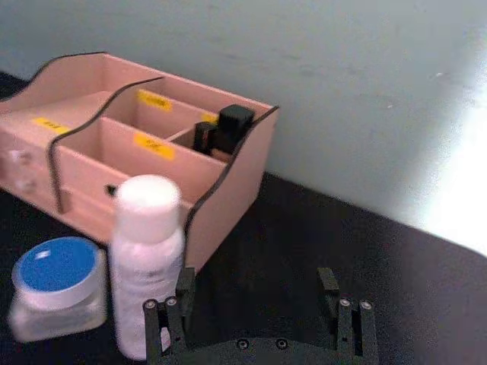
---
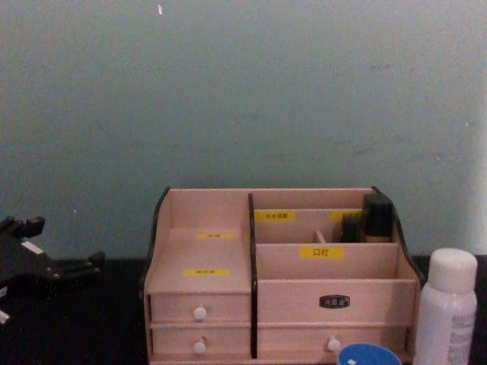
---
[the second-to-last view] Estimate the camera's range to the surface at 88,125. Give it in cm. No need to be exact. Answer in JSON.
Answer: {"value_cm": 32}
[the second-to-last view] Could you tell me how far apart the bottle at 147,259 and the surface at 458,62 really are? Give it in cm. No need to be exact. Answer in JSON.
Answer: {"value_cm": 40}
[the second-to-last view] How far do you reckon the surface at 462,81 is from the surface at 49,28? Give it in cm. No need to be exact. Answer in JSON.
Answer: {"value_cm": 69}
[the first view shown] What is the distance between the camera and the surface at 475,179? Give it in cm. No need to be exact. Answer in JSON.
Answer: {"value_cm": 40}
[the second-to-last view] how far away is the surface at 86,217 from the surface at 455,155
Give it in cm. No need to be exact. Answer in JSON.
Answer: {"value_cm": 47}
